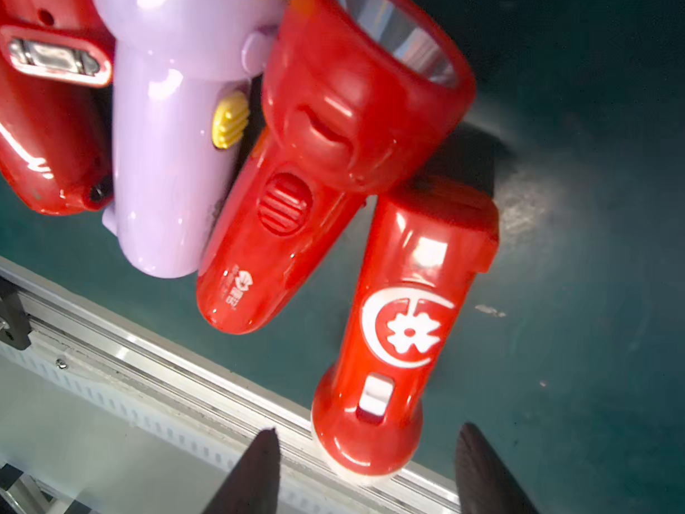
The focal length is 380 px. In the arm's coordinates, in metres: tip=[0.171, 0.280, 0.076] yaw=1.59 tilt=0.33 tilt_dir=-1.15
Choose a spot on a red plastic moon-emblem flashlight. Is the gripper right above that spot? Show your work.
Red plastic moon-emblem flashlight: at (408, 319)
Spot straight below the gripper: (402, 356)
Error right in the picture ≈ 0.000 m
Error up in the picture ≈ 0.014 m
Picture right, in the arm's axes = (cos(yaw), sin(yaw)) = (cos(1.59), sin(1.59)) = (-0.019, 1.000)
Picture up, in the arm's axes = (-sin(yaw), cos(yaw)) = (-1.000, -0.019)
Move = error right × picture right + error up × picture up = 0.000 × (-0.019, 1.000) + 0.014 × (-1.000, -0.019) = (-0.014, 0.000) m
Goal = tip + move = (0.171, 0.280) + (-0.014, 0.000) = (0.157, 0.280) m
Distance to move = √((-0.014)² + 0.000²) = 0.014 m
Lined up (within 0.02 m)? 0.014 < 0.02, so yes
